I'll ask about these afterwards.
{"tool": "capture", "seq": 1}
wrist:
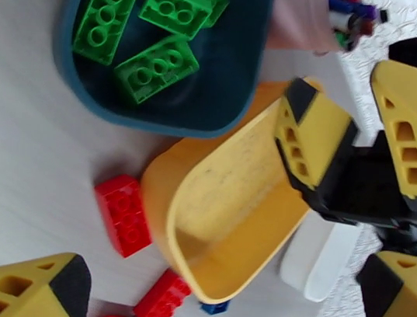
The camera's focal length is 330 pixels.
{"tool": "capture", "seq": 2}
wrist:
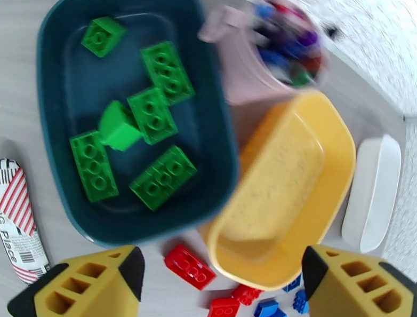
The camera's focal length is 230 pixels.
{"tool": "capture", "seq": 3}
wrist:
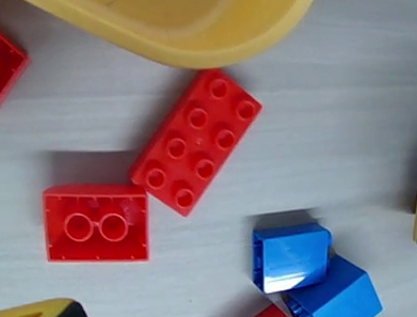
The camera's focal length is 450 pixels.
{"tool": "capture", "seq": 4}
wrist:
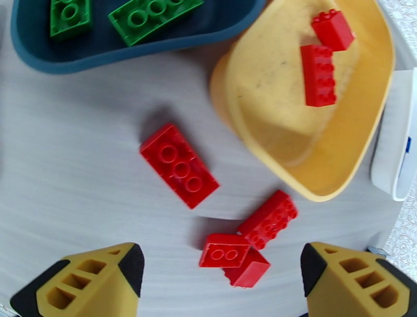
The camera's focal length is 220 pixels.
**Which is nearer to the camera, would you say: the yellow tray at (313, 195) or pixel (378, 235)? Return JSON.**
{"estimate": "yellow tray at (313, 195)"}

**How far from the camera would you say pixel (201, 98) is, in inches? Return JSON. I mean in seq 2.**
{"estimate_in": 8.8}

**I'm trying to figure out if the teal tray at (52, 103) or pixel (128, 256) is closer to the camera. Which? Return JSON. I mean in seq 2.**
{"estimate": "pixel (128, 256)"}

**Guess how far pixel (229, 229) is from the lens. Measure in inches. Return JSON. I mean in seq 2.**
{"estimate_in": 11.0}

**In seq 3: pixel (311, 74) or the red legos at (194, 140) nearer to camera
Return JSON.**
{"estimate": "red legos at (194, 140)"}

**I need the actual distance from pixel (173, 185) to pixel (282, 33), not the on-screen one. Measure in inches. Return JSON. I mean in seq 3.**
{"estimate_in": 3.3}

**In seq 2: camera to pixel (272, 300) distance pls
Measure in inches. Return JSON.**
{"estimate_in": 13.2}

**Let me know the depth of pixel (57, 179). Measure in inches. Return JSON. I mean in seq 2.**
{"estimate_in": 5.8}

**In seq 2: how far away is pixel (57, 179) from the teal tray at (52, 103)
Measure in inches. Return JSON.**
{"estimate_in": 2.7}

